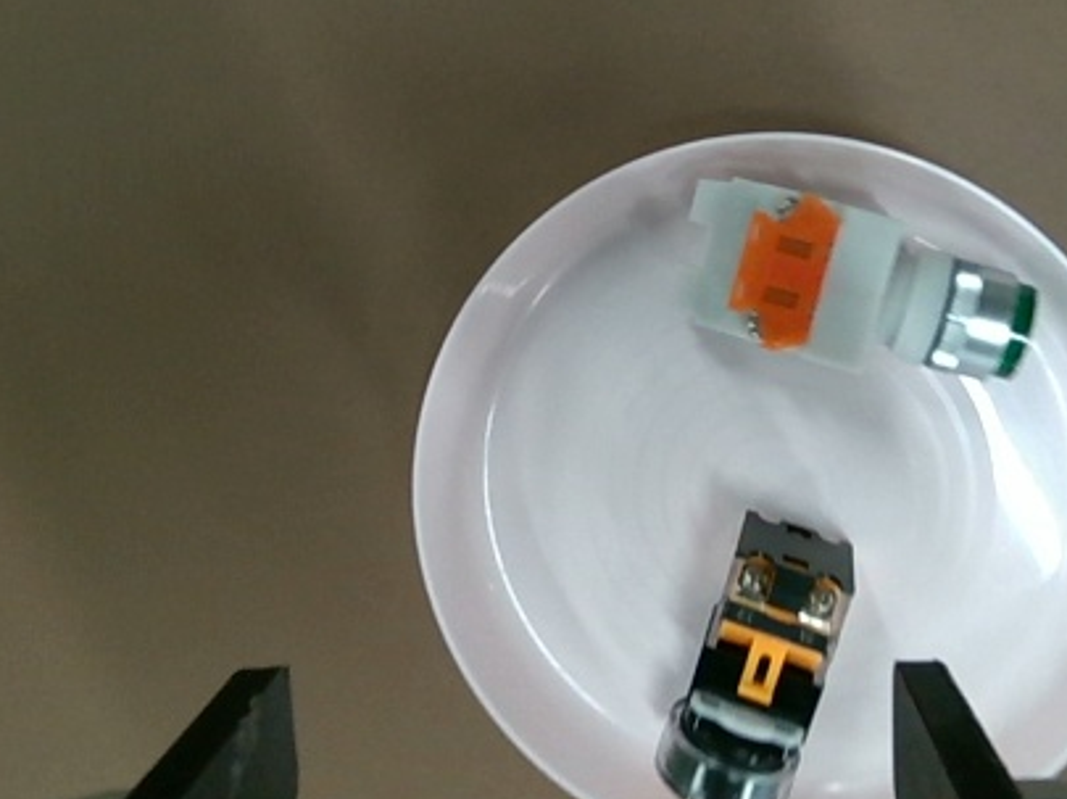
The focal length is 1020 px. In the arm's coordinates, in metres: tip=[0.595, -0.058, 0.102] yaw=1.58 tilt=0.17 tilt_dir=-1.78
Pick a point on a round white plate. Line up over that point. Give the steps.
Round white plate: pixel (596, 449)
Going straight down, the gripper lands at: (682, 502)
Offset right in the picture ≈ -0.023 m
Offset up in the picture ≈ 0.014 m
Picture right, in the arm's axes = (cos(yaw), sin(yaw)) = (cos(1.58), sin(1.58)) = (-0.009, 1.000)
Picture up, in the arm's axes = (-sin(yaw), cos(yaw)) = (-1.000, -0.009)
Move = offset right · picture right + offset up · picture up = -0.023 · (-0.009, 1.000) + 0.014 · (-1.000, -0.009) = (-0.014, -0.023) m
Target = tip + move = (0.595, -0.058) + (-0.014, -0.023) = (0.581, -0.081) m
Distance to move = √((-0.014)² + (-0.023)²) = 0.027 m
Lined up already (within 0.02 m)? 0.027 ≥ 0.02, so no
